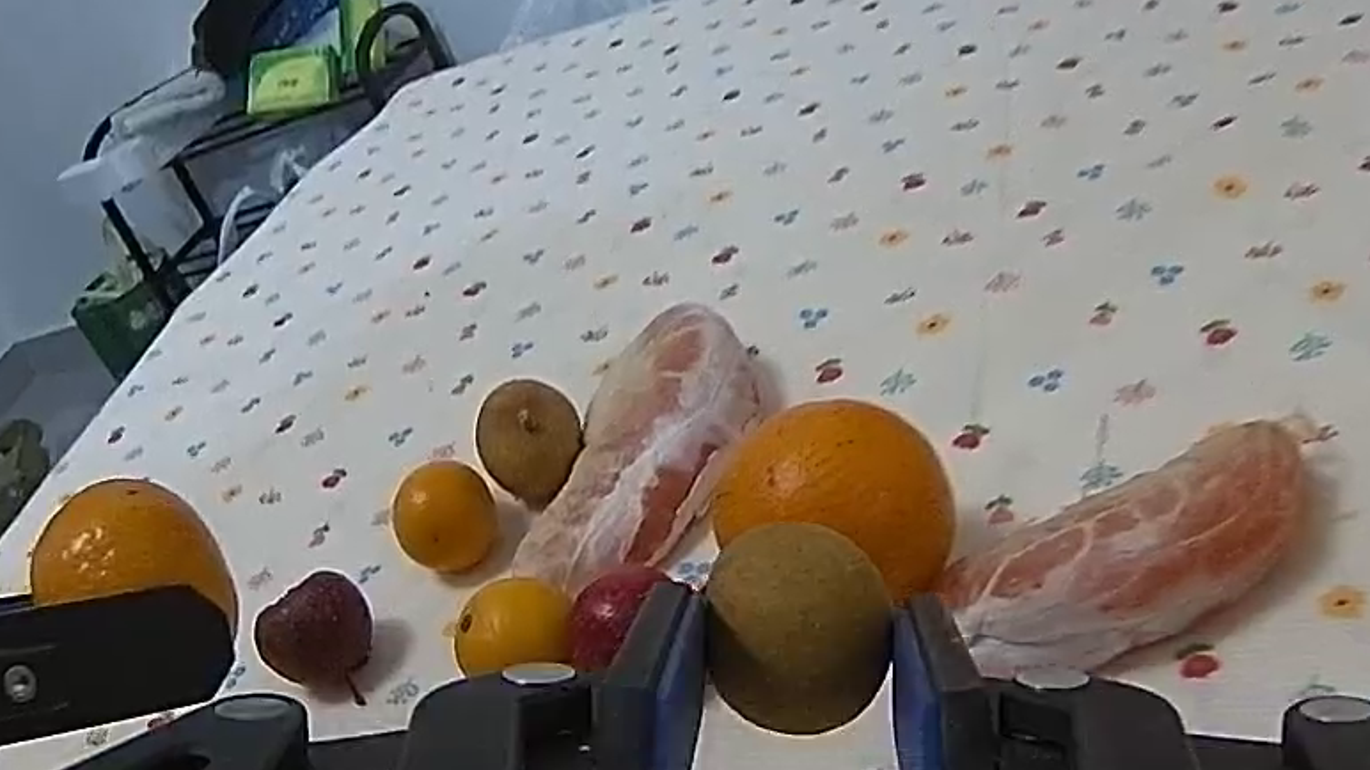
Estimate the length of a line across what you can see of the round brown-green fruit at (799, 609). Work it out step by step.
True size ≈ 2.2 cm
Edges: (799, 526), (799, 735)
Size in pixels = 735 - 526 = 209 px
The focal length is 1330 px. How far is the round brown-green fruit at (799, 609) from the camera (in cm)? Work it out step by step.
Distance from the camera = focal length · true size / size in pixels = 1330 · 2.2 / 209 = 14.0 cm
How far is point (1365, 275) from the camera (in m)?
0.27
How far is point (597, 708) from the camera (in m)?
0.10
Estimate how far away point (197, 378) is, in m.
0.43
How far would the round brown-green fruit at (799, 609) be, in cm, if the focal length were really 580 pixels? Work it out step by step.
Distance from the camera = focal length · true size / size in pixels = 580 · 2.2 / 209 = 6.1 cm
